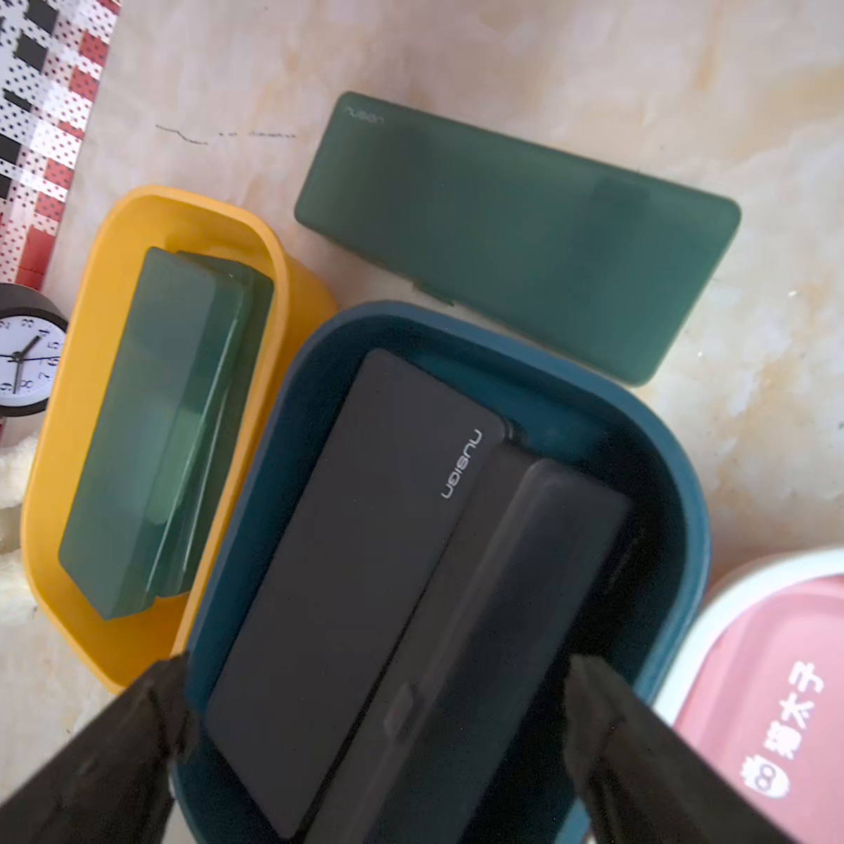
Operator: Along the approach direction, how far is the tilted black case seen at 493,622 past the fingertips?
Robot: The tilted black case seen at 493,622: 5.1cm.
